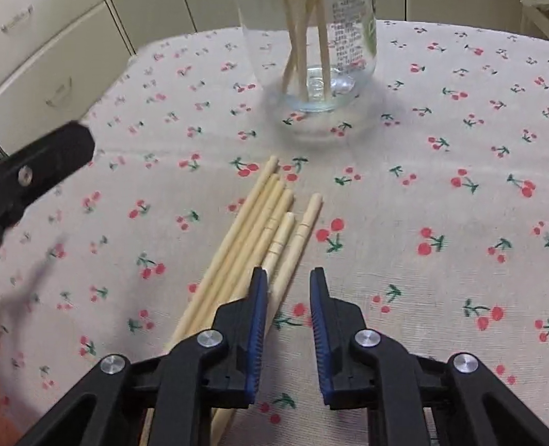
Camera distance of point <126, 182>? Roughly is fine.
About 20 centimeters.
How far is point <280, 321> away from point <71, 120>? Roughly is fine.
About 125 centimeters.
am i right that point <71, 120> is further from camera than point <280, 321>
Yep.
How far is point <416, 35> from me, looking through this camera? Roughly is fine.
About 23 centimeters.
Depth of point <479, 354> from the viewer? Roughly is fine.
About 10 centimeters.
